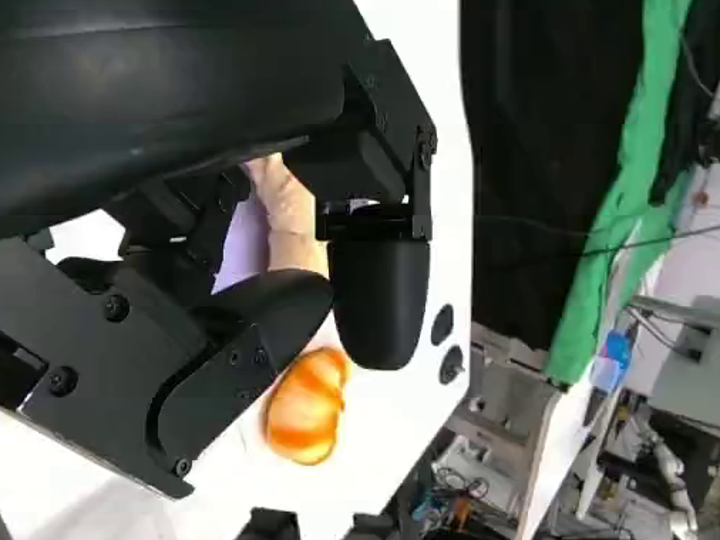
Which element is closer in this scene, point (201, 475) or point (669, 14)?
point (201, 475)

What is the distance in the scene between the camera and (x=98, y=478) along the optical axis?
0.342 m

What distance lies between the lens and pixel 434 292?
0.653 m

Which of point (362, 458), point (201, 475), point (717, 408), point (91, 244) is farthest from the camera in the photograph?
point (717, 408)

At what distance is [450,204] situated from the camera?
24.49 inches

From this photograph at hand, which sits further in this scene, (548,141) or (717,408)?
(717,408)

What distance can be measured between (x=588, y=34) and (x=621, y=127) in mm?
139

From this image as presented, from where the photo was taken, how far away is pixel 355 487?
62.8 centimetres

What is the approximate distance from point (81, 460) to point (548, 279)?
0.832 meters

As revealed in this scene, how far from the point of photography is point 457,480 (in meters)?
2.913

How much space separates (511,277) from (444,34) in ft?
1.948

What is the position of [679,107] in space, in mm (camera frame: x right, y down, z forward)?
(547, -279, 955)

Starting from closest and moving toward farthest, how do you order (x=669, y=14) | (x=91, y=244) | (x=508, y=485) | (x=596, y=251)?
1. (x=91, y=244)
2. (x=669, y=14)
3. (x=596, y=251)
4. (x=508, y=485)

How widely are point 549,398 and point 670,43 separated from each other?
0.705 meters

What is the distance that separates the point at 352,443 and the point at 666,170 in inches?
32.63

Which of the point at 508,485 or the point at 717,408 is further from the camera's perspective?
the point at 508,485

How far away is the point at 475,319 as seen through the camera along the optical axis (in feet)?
3.687

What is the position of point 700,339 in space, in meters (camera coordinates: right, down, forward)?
(0.843, 0.173, 1.388)

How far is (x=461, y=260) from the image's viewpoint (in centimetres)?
68.9

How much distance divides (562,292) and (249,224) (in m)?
0.742

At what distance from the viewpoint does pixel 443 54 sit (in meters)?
0.525

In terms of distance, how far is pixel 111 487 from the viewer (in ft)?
1.155

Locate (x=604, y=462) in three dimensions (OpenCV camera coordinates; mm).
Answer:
(1249, 989, 2879)
